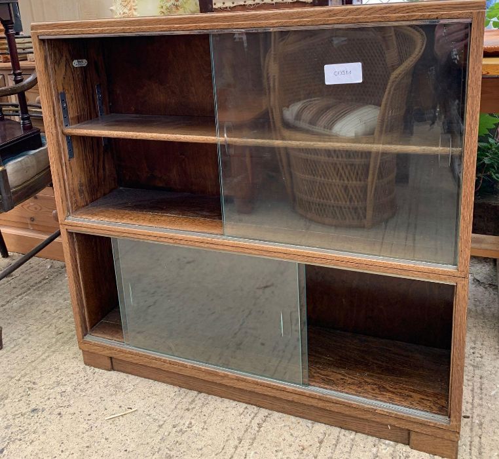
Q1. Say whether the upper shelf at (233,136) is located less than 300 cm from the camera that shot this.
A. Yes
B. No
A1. A

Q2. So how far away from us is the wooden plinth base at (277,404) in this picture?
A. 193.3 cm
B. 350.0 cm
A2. A

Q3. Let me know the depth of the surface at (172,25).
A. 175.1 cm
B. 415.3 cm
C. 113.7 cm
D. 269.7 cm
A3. A

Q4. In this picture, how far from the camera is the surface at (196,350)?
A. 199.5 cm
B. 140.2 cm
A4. A

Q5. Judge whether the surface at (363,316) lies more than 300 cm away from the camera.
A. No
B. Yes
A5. A

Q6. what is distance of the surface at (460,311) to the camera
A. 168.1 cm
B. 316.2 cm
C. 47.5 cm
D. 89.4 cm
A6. A

